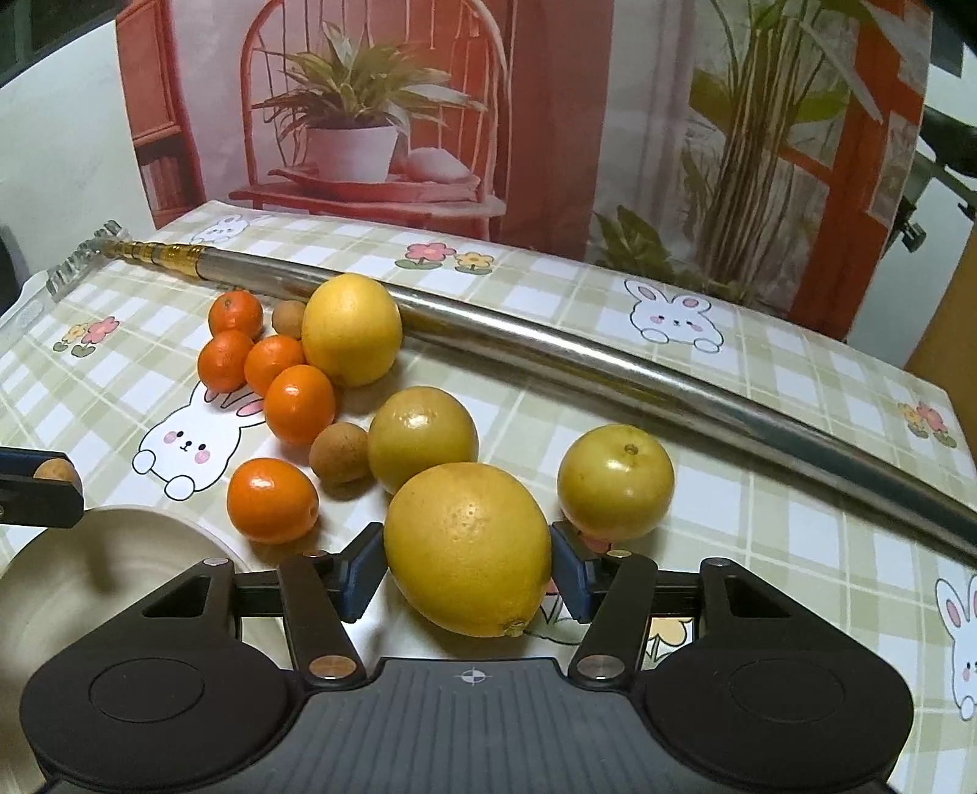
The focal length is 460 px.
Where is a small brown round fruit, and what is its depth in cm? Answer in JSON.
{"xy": [337, 456], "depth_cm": 20.1}
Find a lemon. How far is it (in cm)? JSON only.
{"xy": [466, 535], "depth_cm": 11.7}
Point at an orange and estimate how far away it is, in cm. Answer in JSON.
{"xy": [273, 502], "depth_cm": 17.4}
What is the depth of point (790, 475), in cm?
21.3
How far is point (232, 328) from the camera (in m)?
0.270
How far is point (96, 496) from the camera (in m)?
0.202
